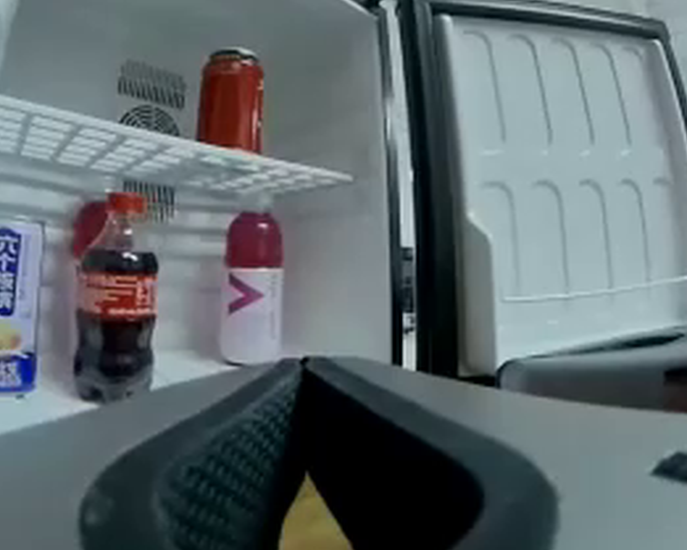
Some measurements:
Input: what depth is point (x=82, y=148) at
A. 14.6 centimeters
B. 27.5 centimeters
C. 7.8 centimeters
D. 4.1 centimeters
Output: B. 27.5 centimeters
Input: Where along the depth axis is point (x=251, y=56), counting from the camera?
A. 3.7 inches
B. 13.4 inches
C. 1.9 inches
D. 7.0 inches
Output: B. 13.4 inches
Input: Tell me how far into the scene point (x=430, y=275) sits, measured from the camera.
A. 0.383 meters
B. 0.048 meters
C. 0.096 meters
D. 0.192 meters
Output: A. 0.383 meters
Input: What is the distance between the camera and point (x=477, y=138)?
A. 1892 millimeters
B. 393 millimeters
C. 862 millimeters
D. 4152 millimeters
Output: B. 393 millimeters
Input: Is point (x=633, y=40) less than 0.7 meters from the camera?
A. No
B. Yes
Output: B. Yes
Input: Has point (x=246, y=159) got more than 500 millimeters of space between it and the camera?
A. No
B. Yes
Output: A. No
